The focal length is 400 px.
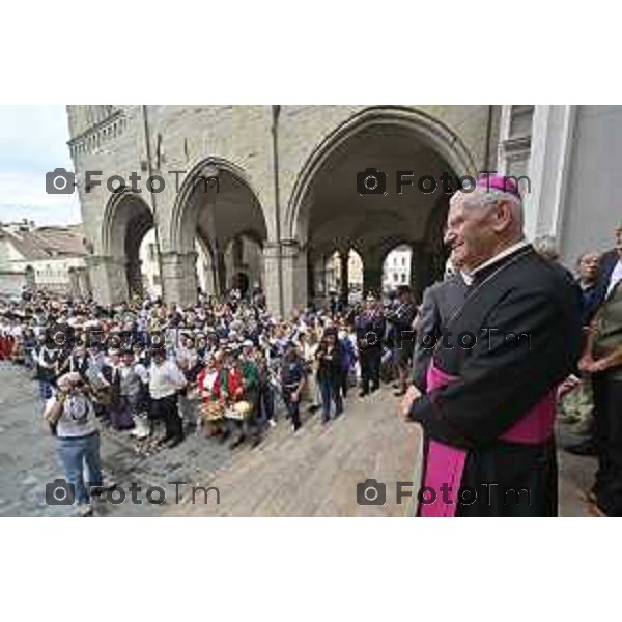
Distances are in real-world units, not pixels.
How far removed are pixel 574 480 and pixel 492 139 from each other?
6005 millimetres

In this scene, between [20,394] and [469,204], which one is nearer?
[469,204]

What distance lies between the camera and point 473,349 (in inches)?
44.1

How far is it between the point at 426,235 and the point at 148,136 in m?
9.04

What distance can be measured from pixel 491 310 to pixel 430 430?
420 mm

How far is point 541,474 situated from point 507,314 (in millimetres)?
556

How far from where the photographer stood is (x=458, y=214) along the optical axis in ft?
3.77

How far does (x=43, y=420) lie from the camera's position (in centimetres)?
648

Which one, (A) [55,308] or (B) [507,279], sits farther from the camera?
(A) [55,308]

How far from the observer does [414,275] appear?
14609mm

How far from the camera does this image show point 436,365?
50.6 inches

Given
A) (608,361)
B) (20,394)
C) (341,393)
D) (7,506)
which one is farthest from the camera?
(20,394)

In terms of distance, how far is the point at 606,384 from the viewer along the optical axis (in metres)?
1.93

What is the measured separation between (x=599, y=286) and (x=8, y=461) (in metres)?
6.46

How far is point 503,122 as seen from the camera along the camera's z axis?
4.68 metres

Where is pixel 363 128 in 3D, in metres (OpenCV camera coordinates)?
(1.01, -3.53, 7.71)

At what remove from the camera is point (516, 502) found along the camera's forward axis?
123 cm

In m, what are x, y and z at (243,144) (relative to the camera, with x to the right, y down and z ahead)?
(-1.57, -3.85, 9.26)

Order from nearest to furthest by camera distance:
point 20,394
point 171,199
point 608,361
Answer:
1. point 608,361
2. point 20,394
3. point 171,199

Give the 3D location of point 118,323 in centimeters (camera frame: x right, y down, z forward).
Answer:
(-393, 27, 818)

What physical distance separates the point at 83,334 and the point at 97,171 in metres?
8.41

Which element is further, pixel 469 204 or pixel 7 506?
pixel 7 506

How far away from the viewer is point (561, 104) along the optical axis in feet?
12.1
